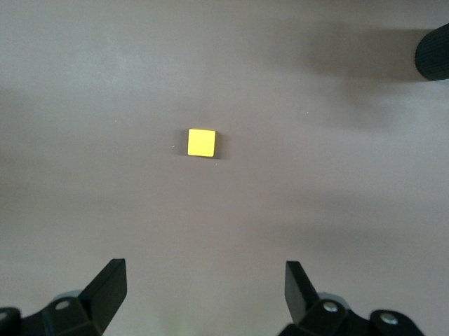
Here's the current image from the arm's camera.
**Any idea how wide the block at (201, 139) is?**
approximately 2.0 inches

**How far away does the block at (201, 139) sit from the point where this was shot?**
approximately 20.6 inches

